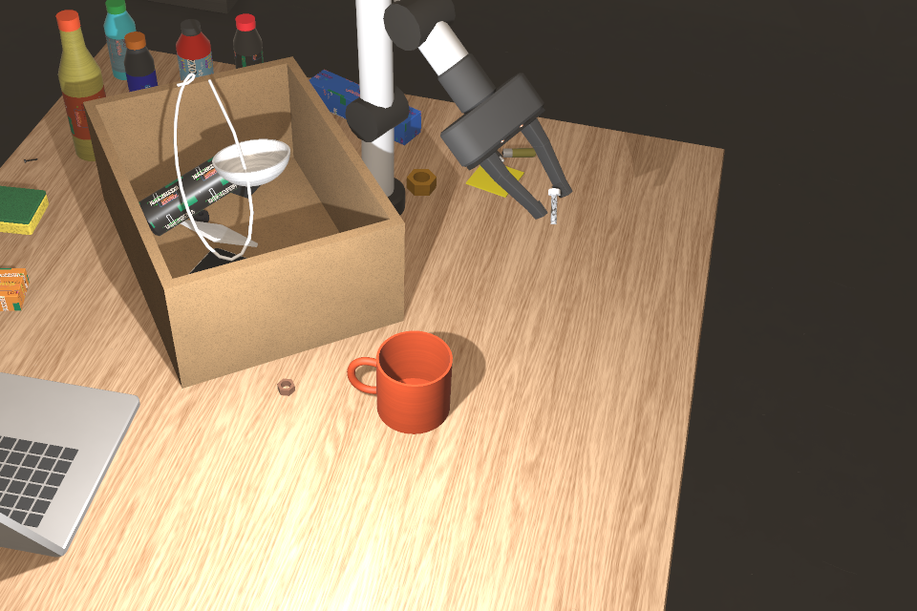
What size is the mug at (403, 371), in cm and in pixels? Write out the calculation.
Real size: about 12.1 cm
Endpoints: (384, 341), (438, 426)
Size in the image = sqrt((438 - 384)^2 + (426 - 341)^2) = 101 px
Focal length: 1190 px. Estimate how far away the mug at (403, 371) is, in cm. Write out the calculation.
Distance from the camera = focal length * real size / size in the image = 1190 * 12.1 / 101 = 142.6 cm
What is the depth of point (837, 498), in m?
2.23
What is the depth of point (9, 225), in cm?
165.3
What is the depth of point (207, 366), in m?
1.47
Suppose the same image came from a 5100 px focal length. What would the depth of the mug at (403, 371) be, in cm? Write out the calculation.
Distance from the camera = focal length * real size / size in the image = 5100 * 12.1 / 101 = 611.0 cm
